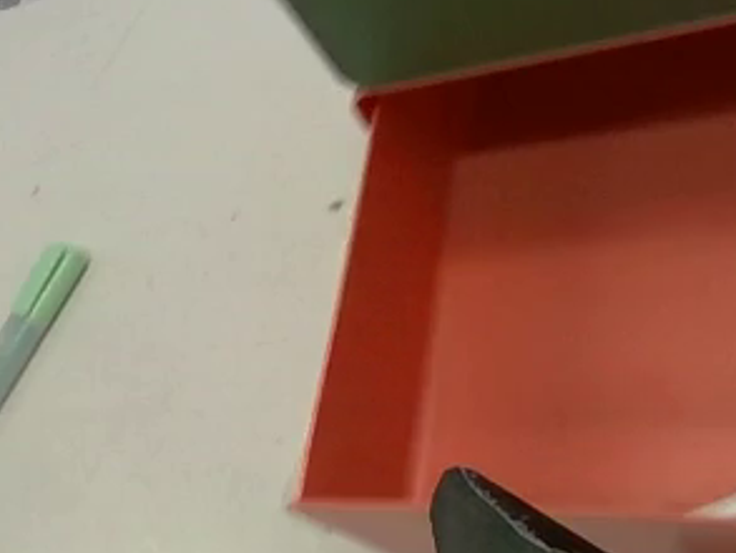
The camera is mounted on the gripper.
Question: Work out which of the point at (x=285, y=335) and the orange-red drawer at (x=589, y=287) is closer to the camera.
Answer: the orange-red drawer at (x=589, y=287)

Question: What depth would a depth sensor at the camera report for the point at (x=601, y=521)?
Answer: 20.2 cm

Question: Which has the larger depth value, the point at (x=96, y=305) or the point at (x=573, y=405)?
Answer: the point at (x=96, y=305)

